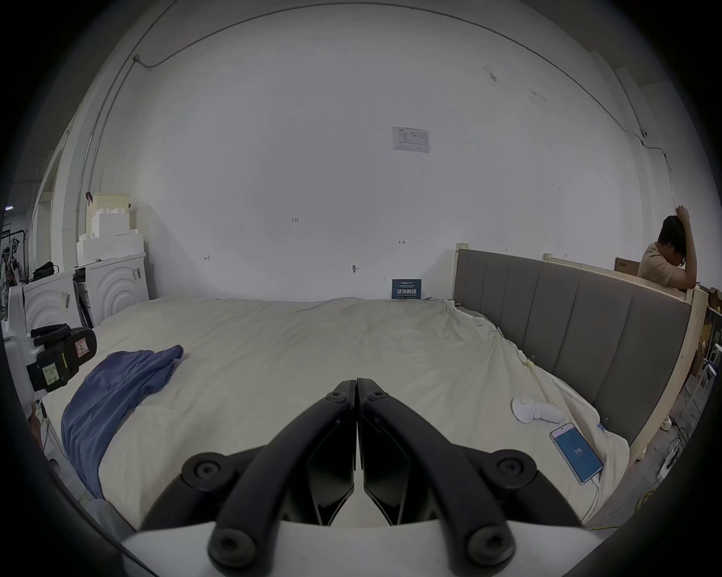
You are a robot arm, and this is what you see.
**Which object has the greater depth, the spot at (285, 123) or the spot at (279, 332)?
1: the spot at (279, 332) 2: the spot at (285, 123)**
2

**Depth of the spot at (278, 422) from the viewer?
1: 62.1cm 2: 109.5cm 3: 35.2cm**
3

**Hey, which is nearer the camera, the spot at (472, 214) or the spot at (251, 380)?
1: the spot at (472, 214) 2: the spot at (251, 380)**
2

**Let me check the distance from the spot at (221, 274) to the spot at (278, 422).
1: 487.1cm 2: 116.7cm 3: 302.5cm 4: 187.9cm**
2

**Is the spot at (208, 234) less than 90cm out from the lens?
1: Yes 2: No**
2

